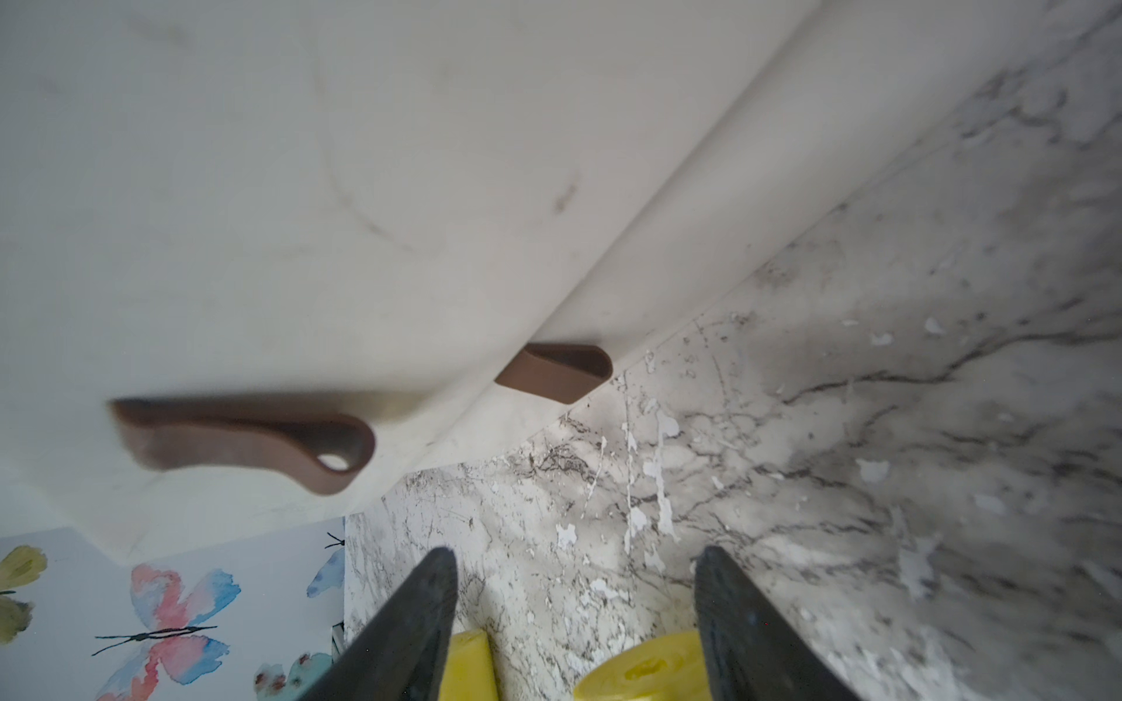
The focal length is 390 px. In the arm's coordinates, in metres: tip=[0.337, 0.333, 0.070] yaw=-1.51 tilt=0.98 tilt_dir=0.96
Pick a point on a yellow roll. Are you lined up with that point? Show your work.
Yellow roll: at (660, 670)
Spot straight below the gripper: (705, 515)
Error right in the image: about -0.001 m
Error up in the image: about -0.038 m
Image right, in the arm's axes = (cos(yaw), sin(yaw)) = (cos(-1.51), sin(-1.51)) = (0.061, -0.998)
Image up, in the arm's axes = (-sin(yaw), cos(yaw)) = (0.998, 0.061)
Move = error right * image right + error up * image up = -0.001 * (0.061, -0.998) + (-0.038) * (0.998, 0.061) = (-0.038, -0.001) m
New position = tip + move = (0.337, 0.333) + (-0.038, -0.001) = (0.299, 0.332) m
Length of the move = sqrt((-0.038)^2 + (-0.001)^2) = 0.038 m
Lined up (within 0.02 m)? 0.038 >= 0.02, so no
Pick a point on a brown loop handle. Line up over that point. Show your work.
Brown loop handle: at (173, 434)
Spot straight below the gripper: (705, 515)
Error right in the image: about -0.015 m
Error up in the image: about 0.034 m
Image right, in the arm's axes = (cos(yaw), sin(yaw)) = (cos(-1.51), sin(-1.51)) = (0.061, -0.998)
Image up, in the arm's axes = (-sin(yaw), cos(yaw)) = (0.998, 0.061)
Move = error right * image right + error up * image up = -0.015 * (0.061, -0.998) + 0.034 * (0.998, 0.061) = (0.033, 0.017) m
New position = tip + move = (0.337, 0.333) + (0.033, 0.017) = (0.370, 0.350) m
Length of the move = sqrt(0.033^2 + 0.017^2) = 0.037 m
Lined up to begin with (within 0.02 m)? 0.037 >= 0.02, so no
